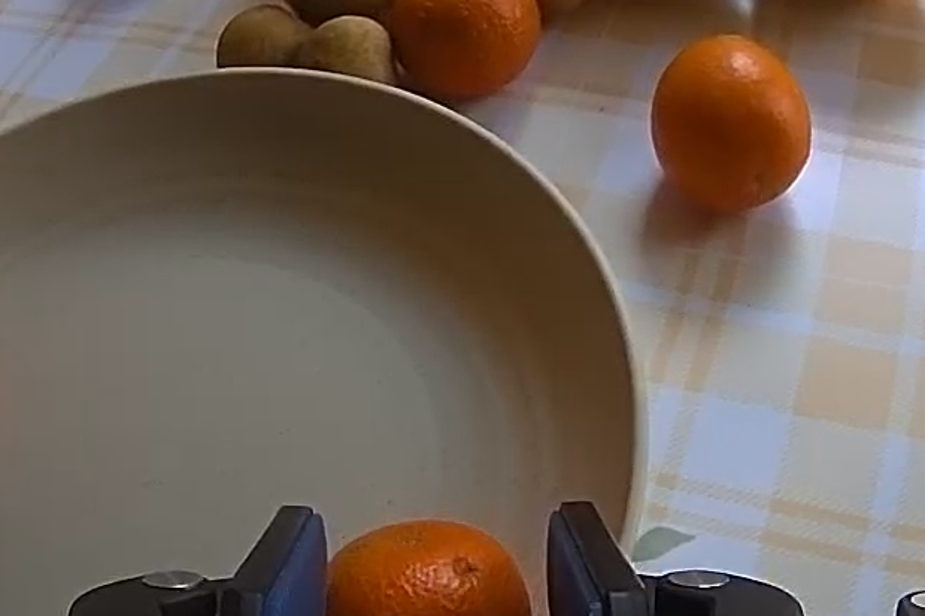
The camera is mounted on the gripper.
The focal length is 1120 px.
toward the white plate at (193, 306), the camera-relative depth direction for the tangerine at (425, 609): farther
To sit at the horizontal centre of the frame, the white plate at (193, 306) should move right.
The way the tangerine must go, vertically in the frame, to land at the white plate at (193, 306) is up.
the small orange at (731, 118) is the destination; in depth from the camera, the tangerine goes farther
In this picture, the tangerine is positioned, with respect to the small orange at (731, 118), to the left.
